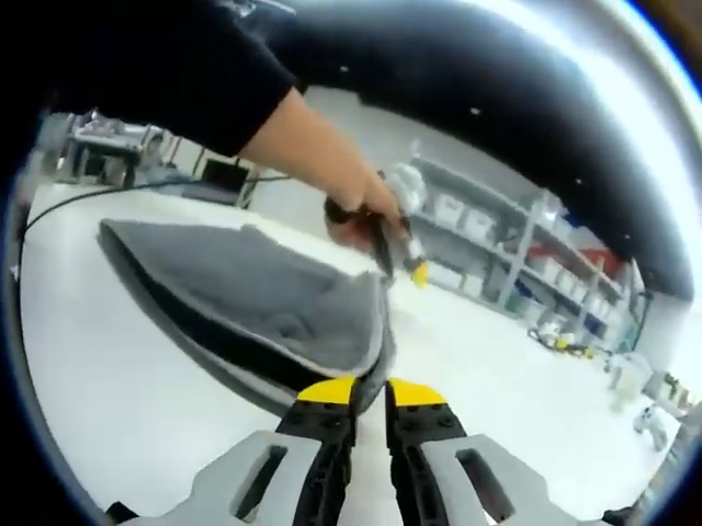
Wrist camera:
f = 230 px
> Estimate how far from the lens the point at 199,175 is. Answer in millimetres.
3114 millimetres
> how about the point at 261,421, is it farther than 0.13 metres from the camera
No
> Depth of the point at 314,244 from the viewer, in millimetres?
784 millimetres
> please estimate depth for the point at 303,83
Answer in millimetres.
2388 millimetres
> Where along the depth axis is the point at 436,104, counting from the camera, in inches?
85.1 inches
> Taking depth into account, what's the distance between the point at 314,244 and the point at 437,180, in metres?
2.201 metres
